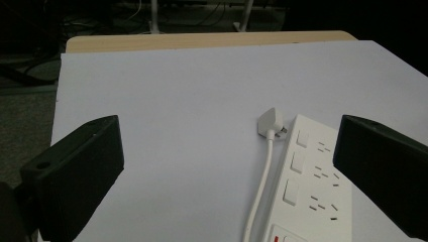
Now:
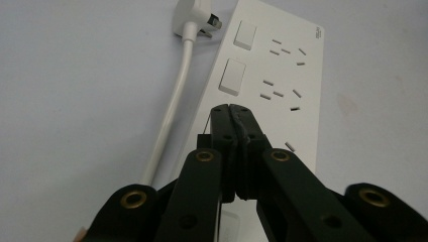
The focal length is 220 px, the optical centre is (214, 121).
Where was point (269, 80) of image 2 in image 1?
[318, 166]
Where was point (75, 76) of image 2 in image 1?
[209, 154]
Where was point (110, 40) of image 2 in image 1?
[225, 135]
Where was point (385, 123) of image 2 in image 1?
hidden
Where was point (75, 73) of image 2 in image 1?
[209, 152]
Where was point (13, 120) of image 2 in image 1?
[182, 175]
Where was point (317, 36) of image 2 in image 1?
hidden
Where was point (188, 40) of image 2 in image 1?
[270, 140]
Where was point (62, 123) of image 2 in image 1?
[204, 179]
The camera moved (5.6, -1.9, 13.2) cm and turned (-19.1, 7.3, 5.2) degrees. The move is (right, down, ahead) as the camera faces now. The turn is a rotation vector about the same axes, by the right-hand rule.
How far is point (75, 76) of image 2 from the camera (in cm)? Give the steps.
Match in image 1: (209, 154)
Lens distortion: small
Without the rotation = (209, 154) rotated by (19.1, -7.3, -5.2) degrees = (180, 82)
Disparity in x = 180 - 75 = 105 px
Pixels from centre = 180 - 214 = -34 px
Depth = (focal length * move right - pixels from centre * move ahead) / disparity = (220 * 5.6 - (-34) * 13.2) / 105 = (1232 - (-448.8)) / 105 = 1680.8 / 105 = 16.0 cm
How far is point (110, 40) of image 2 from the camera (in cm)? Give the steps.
Match in image 1: (225, 135)
Lens distortion: small
Without the rotation = (225, 135) rotated by (19.1, -7.3, -5.2) degrees = (194, 60)
Disparity in x = 194 - 110 = 84 px
Pixels from centre = 194 - 214 = -20 px
Depth = (focal length * move right - pixels from centre * move ahead) / disparity = (220 * 5.6 - (-20) * 13.2) / 84 = (1232 - (-264)) / 84 = 1496 / 84 = 17.8 cm
